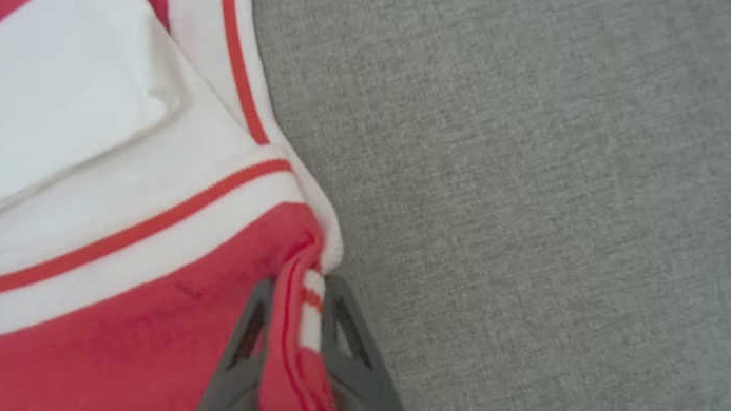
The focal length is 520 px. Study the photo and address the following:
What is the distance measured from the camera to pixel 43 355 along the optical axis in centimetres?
12.2

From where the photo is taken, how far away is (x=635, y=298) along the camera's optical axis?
129 mm

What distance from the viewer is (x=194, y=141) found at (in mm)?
131

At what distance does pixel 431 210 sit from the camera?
132 mm

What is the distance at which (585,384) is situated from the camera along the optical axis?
126 millimetres

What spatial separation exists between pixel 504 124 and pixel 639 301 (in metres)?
0.055

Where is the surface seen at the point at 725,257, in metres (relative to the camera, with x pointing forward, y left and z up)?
(0.132, -0.088, -0.013)

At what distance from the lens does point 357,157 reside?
13.3 cm

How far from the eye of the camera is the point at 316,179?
132 millimetres

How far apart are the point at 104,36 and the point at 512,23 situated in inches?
4.07

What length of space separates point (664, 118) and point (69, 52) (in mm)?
151

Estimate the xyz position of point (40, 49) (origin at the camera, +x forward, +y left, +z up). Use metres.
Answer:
(0.131, 0.084, 0.041)

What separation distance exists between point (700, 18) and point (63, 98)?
0.163 m

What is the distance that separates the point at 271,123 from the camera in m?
0.133

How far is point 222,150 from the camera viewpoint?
0.429ft

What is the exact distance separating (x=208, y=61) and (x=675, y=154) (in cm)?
12.0

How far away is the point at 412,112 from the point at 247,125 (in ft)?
0.139

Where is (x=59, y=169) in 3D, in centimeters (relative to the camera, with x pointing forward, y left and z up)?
(12.5, 7.7, 1.0)
